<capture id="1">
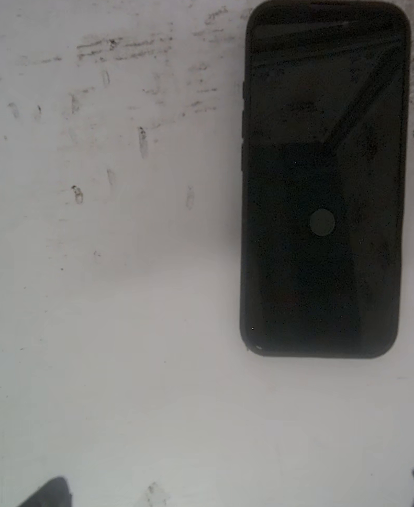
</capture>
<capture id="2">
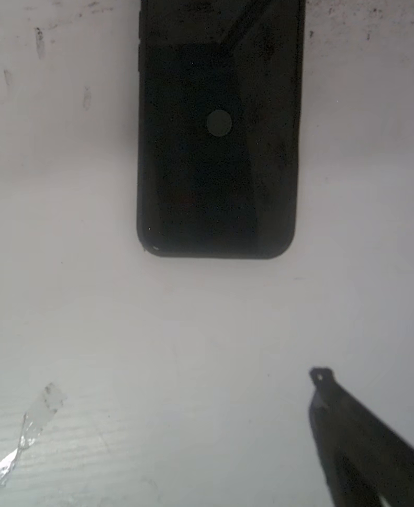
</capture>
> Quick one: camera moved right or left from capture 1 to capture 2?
right
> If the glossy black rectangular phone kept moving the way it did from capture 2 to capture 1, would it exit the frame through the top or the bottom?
the bottom
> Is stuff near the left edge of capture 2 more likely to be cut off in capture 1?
no
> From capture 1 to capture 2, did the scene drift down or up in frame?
up
